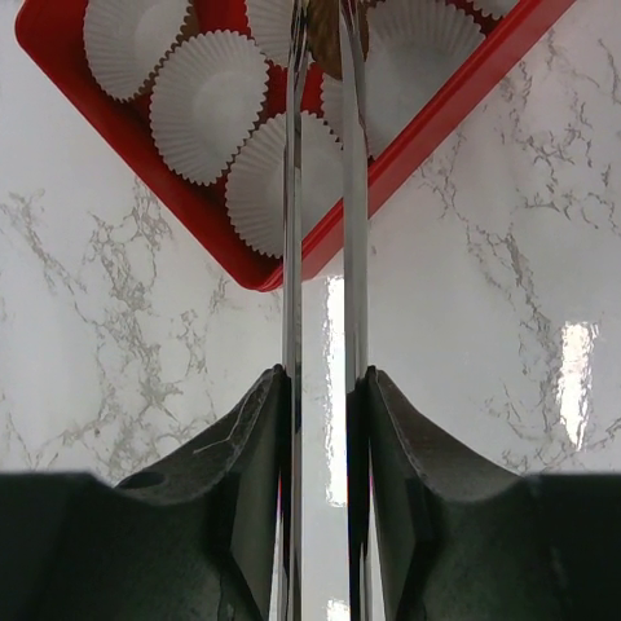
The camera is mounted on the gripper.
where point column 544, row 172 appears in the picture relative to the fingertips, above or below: above
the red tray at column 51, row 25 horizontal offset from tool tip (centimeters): left: 14.9
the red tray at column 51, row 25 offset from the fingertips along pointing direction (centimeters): 21.5
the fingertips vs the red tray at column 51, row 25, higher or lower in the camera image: lower
